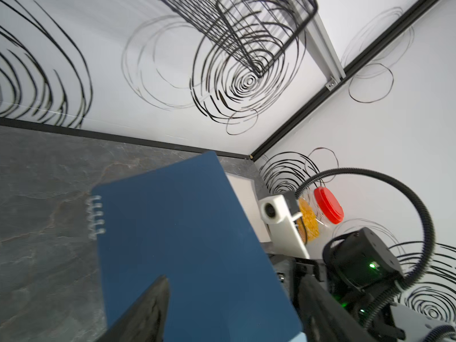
From where this photo was taken, how far away is the spiral @ (28, 80)? 12 inches.
is the gripper right of the spiral @ (28, 80) Yep.
